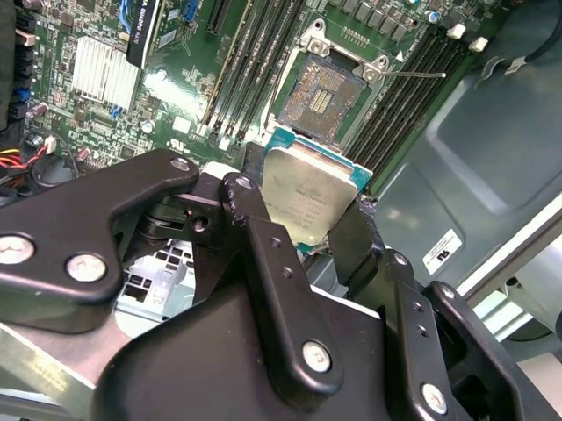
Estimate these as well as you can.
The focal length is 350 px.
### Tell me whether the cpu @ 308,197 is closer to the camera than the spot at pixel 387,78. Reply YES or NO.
YES

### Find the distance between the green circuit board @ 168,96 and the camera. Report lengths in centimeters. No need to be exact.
approx. 28 centimeters

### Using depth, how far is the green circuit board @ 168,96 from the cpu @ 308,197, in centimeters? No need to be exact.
approx. 19 centimeters

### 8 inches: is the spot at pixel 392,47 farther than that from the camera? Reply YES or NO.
YES

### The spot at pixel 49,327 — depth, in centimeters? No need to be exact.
approx. 6 centimeters

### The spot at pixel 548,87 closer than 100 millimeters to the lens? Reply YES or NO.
NO

